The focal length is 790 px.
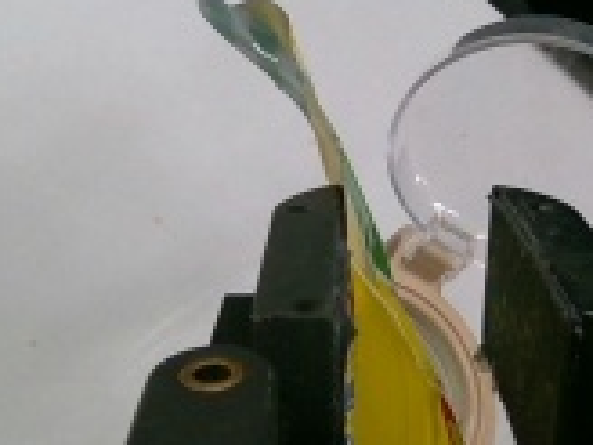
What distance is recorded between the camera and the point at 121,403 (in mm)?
292

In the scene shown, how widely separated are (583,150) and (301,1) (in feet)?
0.807

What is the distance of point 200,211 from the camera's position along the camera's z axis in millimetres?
344

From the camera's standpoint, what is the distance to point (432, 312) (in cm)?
24.8

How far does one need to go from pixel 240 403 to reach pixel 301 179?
1.001ft

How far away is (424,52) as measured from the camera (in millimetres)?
445

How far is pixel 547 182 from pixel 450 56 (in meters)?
0.053

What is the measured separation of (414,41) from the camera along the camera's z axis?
44.7cm

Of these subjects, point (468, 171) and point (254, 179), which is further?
point (254, 179)

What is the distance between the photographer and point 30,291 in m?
0.300

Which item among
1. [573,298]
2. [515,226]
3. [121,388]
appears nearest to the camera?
[573,298]

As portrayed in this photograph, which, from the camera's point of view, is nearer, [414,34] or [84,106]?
[84,106]

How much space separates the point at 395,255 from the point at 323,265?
173 millimetres

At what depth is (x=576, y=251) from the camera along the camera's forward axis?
3.51 inches

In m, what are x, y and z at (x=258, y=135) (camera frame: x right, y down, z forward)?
(-0.017, -0.041, 0.375)

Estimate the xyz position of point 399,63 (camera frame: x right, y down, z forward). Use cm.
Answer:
(5.7, -8.8, 43.4)

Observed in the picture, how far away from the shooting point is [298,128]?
1.263ft

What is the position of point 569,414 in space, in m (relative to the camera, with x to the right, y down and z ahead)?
(0.028, 0.019, 0.077)

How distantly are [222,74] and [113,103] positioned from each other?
58 millimetres

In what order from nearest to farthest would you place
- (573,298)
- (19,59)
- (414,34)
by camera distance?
(573,298), (19,59), (414,34)

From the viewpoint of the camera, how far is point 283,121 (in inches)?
15.13

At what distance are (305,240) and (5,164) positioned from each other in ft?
0.839

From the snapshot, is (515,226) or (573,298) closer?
(573,298)
